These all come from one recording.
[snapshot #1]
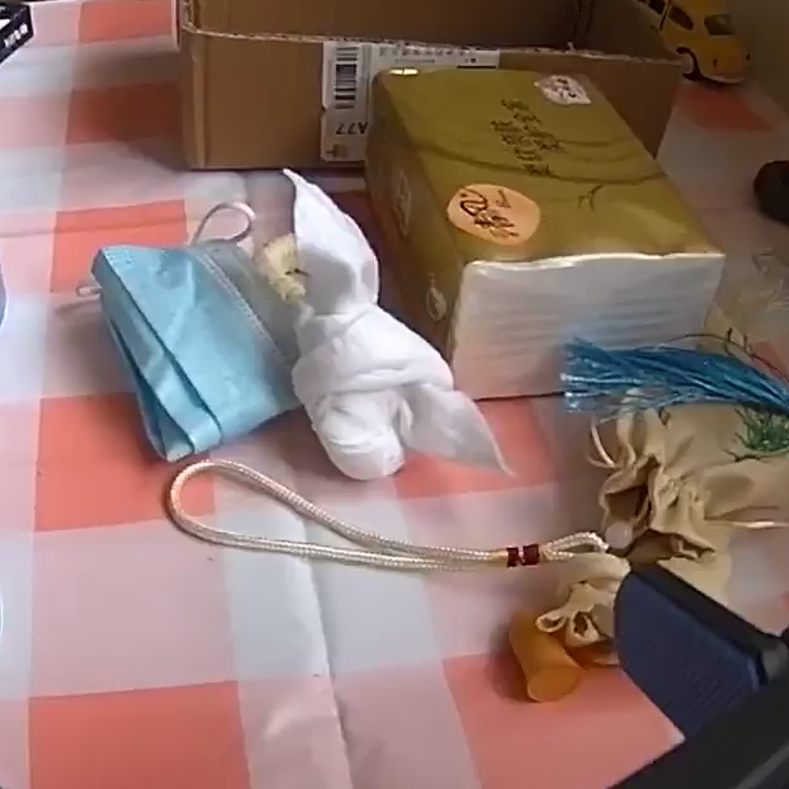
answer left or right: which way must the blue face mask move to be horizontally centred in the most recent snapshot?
Right.
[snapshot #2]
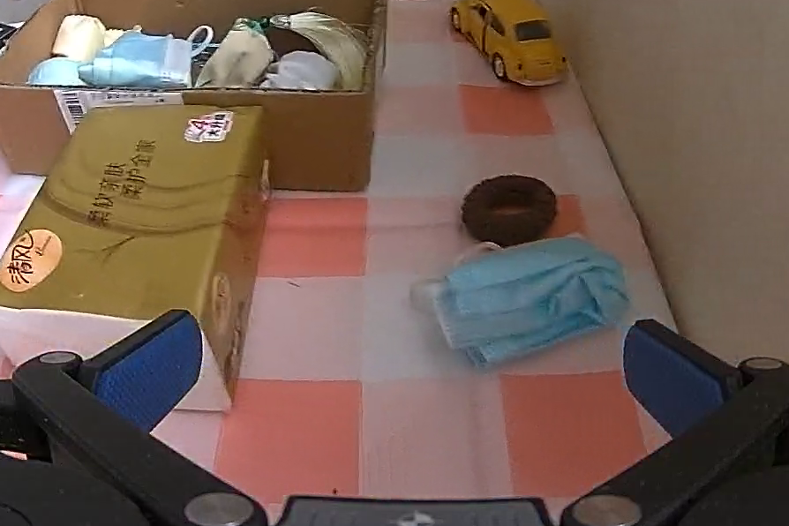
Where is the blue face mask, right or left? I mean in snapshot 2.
Right.
